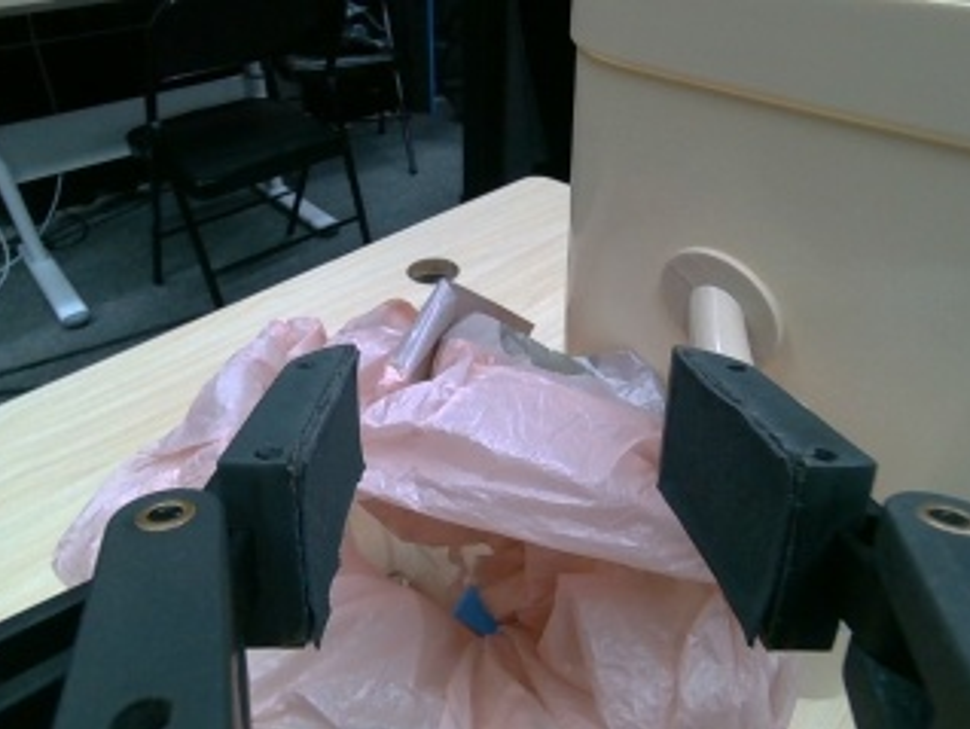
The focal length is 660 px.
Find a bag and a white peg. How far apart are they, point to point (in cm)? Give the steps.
Bag: at (544, 413), depth ≈ 16.5 cm
White peg: at (724, 315), depth ≈ 16.9 cm
Offset across the image ≈ 5.3 cm
Depth offset = 16.9 − 16.5 = 0.4 cm
Total distance = √(offset across the image² + depth offset²) = √(5.3² + 0.4²) = 5.3 cm
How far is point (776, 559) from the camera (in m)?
0.073
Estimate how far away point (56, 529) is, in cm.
39.7
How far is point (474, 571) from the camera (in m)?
0.310
